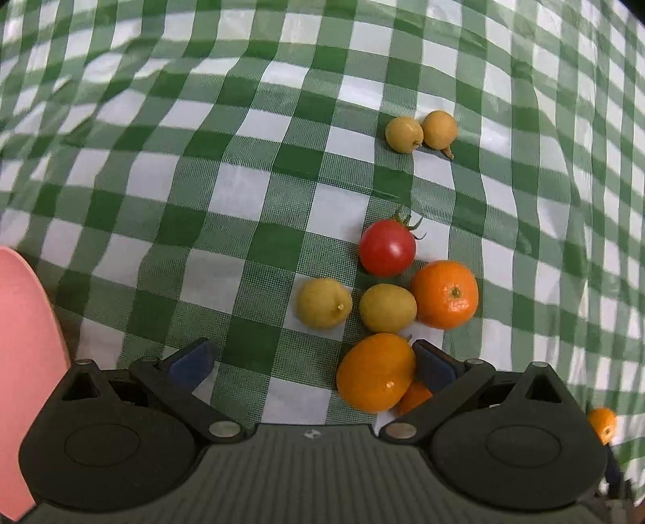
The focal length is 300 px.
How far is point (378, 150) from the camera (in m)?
0.19
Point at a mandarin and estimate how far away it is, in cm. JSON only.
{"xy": [445, 294], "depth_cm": 14.3}
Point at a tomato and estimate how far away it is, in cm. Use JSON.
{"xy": [386, 247], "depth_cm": 15.3}
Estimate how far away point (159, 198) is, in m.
0.17
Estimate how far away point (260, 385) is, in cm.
14.5
